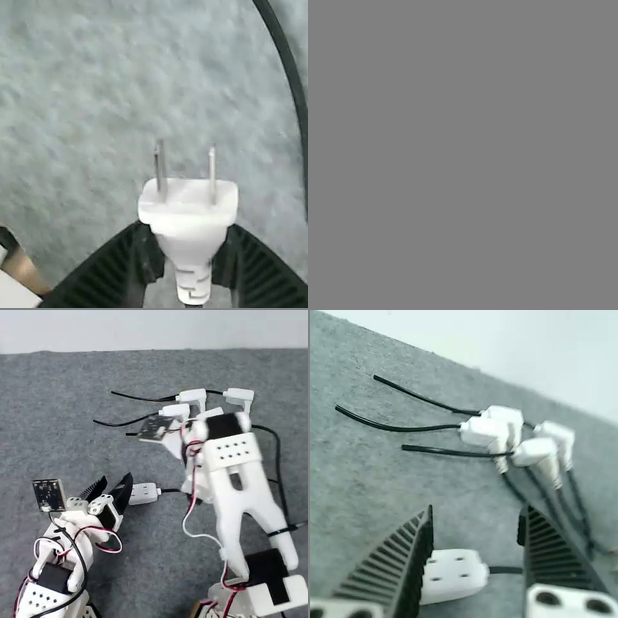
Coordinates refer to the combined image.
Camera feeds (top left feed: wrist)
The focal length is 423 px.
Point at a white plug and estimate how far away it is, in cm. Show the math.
Pixel: (187, 208)
Opposite edges: (139, 205), (225, 234)
Apparent span = √((225 − 139)² + (234 − 205)²) = 91 px
Actual span ≈ 2.4 cm
Distance = focal length × actual span ÷ apparent span = 423 × 2.4 ÷ 91 = 11.2 cm
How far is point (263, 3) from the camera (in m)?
0.18
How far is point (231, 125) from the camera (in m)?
0.21
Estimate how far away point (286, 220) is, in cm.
23.0
